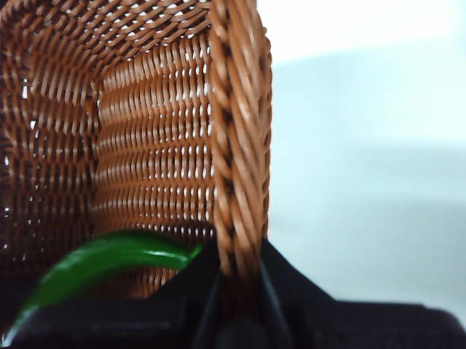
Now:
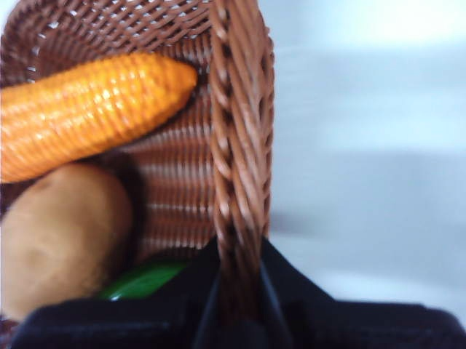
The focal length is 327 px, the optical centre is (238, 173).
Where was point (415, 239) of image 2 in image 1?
[410, 254]
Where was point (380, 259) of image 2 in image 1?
[385, 266]
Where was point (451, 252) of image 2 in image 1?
[435, 266]
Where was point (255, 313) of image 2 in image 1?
on the gripper
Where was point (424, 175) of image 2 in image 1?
[420, 212]
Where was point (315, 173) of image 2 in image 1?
[345, 203]
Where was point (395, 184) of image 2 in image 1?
[400, 216]
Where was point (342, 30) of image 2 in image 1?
[373, 112]
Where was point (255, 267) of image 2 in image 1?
on the gripper
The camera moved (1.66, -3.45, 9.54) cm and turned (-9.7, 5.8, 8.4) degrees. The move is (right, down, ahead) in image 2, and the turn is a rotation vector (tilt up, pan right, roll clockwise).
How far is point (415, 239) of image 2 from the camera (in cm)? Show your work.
In image 1: (410, 254)
Lens distortion: small
With the camera's turn undone = (410, 254) rotated by (9.7, -5.8, -8.4) degrees = (372, 173)
Parallax in y = 173 - 239 = -66 px
Pixels from centre = 173 - 173 = 0 px
Depth = (focal length × move down - pixels from centre × move ahead) / parallax = (327 × (-3.45) - 0 × 9.54) / (-66) = (-1128.15 - 0) / (-66) = -1128.15 / (-66) = 17.1 cm
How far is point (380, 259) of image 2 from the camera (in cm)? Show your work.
In image 1: (385, 266)
Lens distortion: small
With the camera's turn undone = (385, 266) rotated by (9.7, -5.8, -8.4) degrees = (351, 188)
Parallax in y = 188 - 259 = -71 px
Pixels from centre = 188 - 173 = 15 px
Depth = (focal length × move down - pixels from centre × move ahead) / parallax = (327 × (-3.45) - 15 × 9.54) / (-71) = (-1128.15 - 143.1) / (-71) = -1271.25 / (-71) = 17.9 cm
